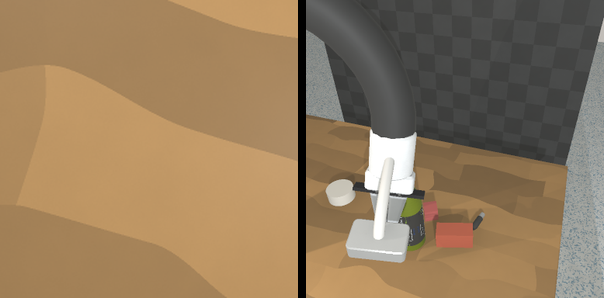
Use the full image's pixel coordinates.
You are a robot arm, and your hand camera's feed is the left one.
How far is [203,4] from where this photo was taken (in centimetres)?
17.2

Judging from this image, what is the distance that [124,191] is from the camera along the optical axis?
167mm

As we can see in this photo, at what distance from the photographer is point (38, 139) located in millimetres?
165

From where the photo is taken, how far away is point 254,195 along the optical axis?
173 millimetres

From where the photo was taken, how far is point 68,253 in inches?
6.48

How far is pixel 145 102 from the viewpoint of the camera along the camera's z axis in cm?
16.9

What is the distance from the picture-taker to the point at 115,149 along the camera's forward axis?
0.167 metres

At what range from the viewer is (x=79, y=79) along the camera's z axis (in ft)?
0.547
